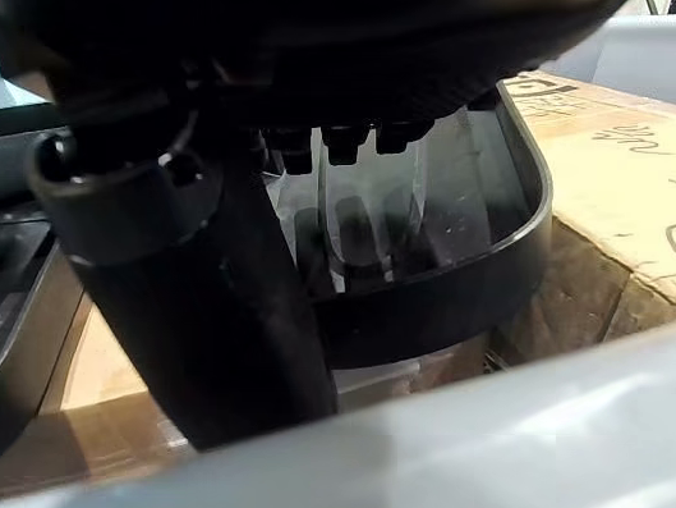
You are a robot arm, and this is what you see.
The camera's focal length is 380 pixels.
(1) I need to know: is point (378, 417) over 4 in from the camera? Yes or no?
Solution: No.
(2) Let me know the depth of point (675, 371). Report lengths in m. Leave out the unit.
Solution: 0.115
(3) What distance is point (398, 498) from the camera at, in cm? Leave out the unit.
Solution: 6.5
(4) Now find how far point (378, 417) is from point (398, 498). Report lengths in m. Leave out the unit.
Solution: 0.015
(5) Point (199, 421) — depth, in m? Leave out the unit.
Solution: 0.072
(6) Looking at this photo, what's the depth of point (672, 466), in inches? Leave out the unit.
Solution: 3.7
